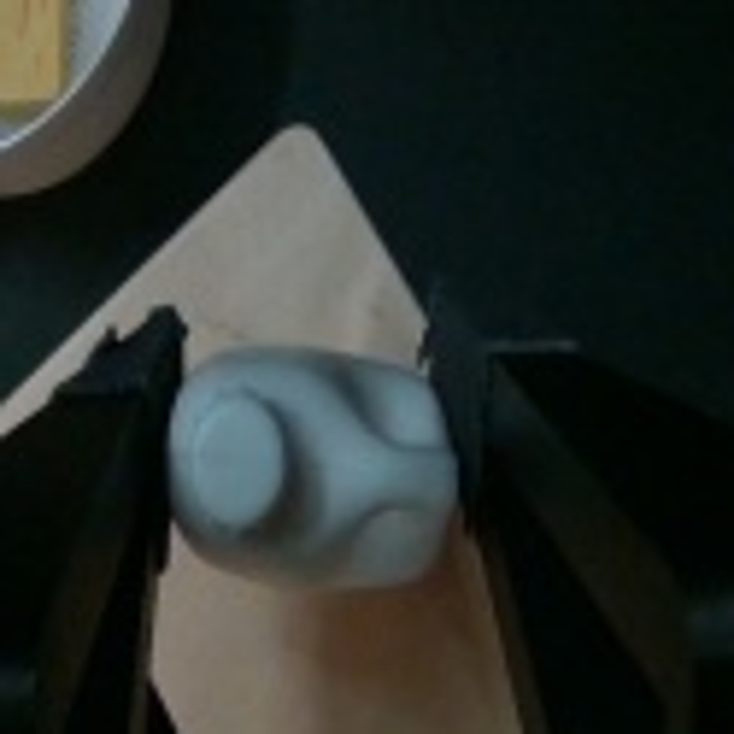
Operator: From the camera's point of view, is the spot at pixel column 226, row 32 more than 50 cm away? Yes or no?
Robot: no
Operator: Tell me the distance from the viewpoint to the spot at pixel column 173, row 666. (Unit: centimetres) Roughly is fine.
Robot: around 17 cm
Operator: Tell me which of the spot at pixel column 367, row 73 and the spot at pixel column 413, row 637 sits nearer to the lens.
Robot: the spot at pixel column 413, row 637
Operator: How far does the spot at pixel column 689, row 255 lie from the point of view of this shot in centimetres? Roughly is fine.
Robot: around 28 cm
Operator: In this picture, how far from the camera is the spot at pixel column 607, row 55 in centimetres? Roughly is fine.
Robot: around 29 cm
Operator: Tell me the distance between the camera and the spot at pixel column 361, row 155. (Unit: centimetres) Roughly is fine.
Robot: around 29 cm
